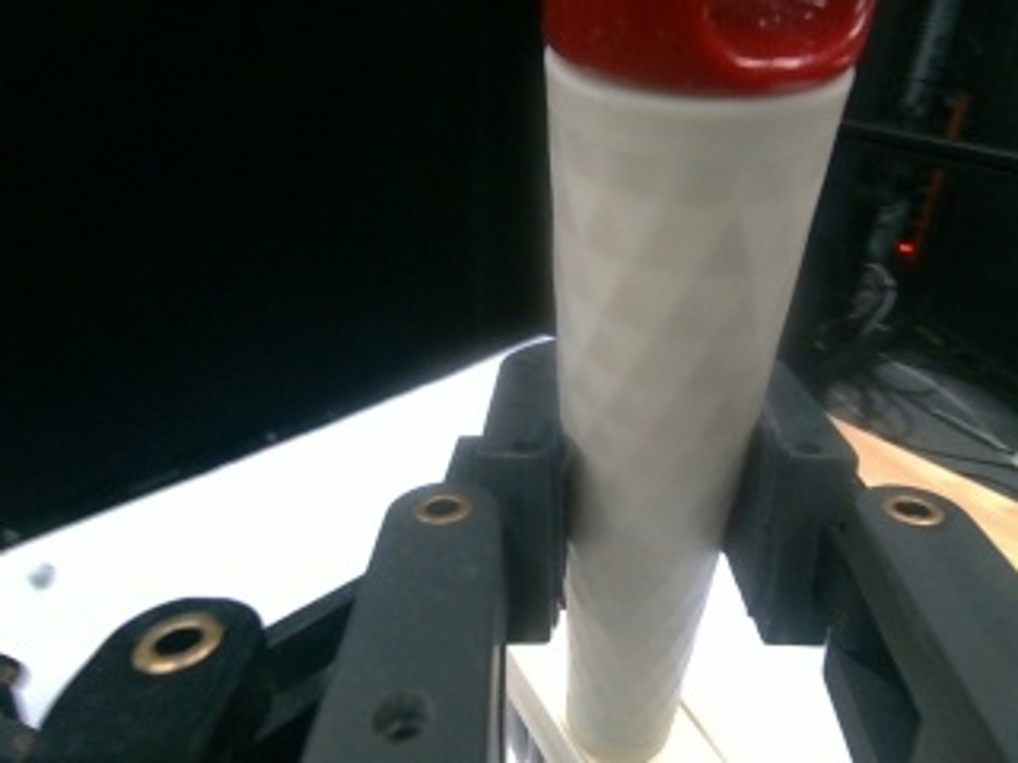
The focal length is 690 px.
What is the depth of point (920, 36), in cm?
162.8
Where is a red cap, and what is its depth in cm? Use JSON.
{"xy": [691, 46], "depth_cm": 5.1}
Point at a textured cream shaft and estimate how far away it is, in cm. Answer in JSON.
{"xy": [688, 176], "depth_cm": 5.7}
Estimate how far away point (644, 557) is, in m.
0.087
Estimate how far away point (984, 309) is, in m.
1.730
